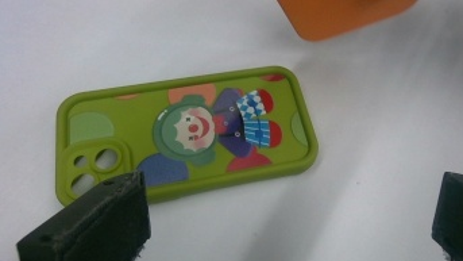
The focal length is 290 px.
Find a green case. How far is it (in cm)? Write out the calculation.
Location: (213, 131)
Opposite edges: (57, 155), (309, 120)
Span in pixels = sqrt((309 - 57)**2 + (155 - 120)**2) = 254 px
Actual span ~ 14.8 cm
Distance from the camera = focal length * actual span / span in pixels = 290 * 14.8 / 254 = 16.9 cm
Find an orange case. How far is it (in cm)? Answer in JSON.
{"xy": [323, 18], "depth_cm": 17.8}
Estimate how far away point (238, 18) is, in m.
0.23
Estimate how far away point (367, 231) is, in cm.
17.4
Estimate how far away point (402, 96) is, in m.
0.21
